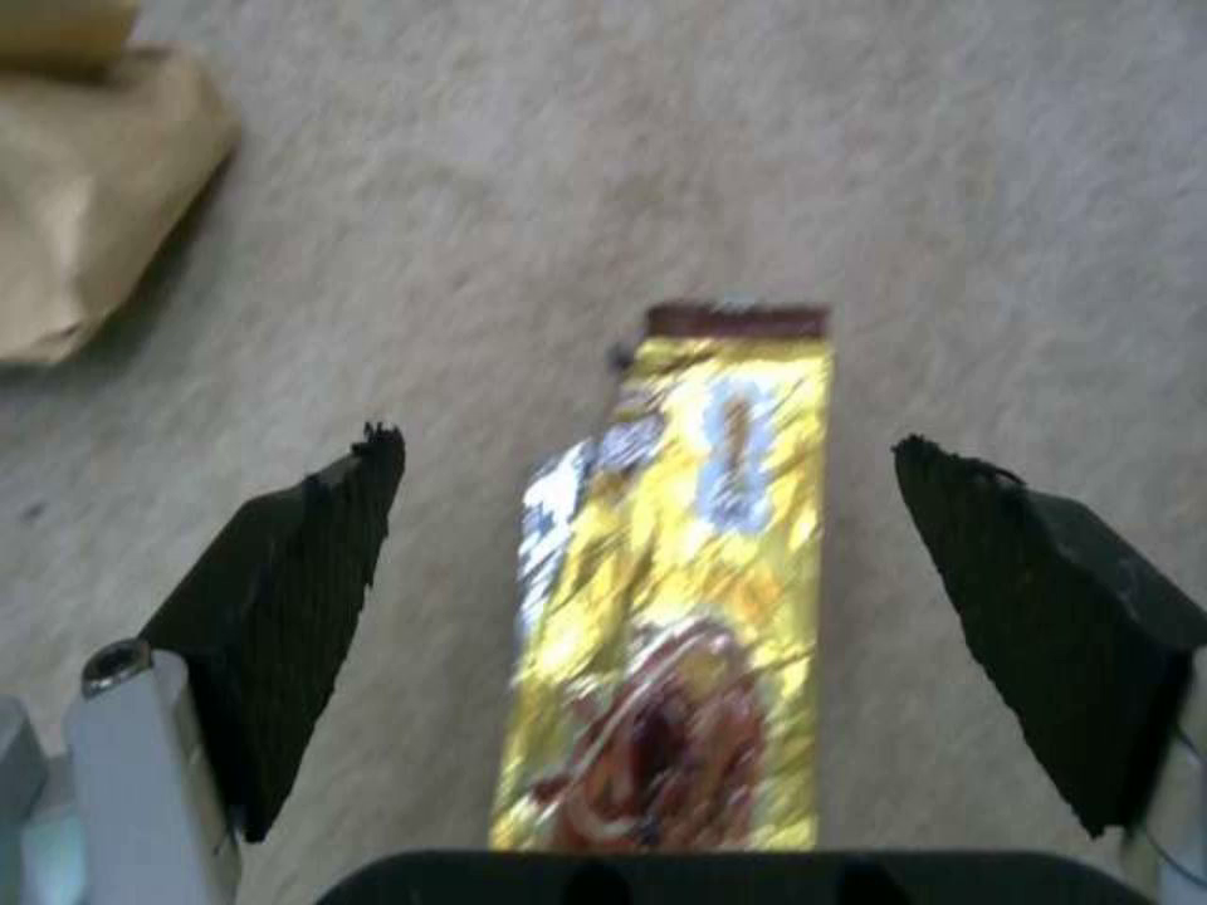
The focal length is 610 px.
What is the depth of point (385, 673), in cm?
15.9
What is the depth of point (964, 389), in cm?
18.9
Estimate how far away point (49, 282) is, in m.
0.16
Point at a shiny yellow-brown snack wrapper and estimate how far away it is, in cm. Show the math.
Position in the image: (698, 519)
Edge pixels: (557, 574), (818, 583)
Span in pixels = sqrt((818 - 557)^2 + (583 - 574)^2) = 261 px
Physical span: about 6.5 cm
Depth = focal length * physical span / span in pixels = 610 * 6.5 / 261 = 15.2 cm
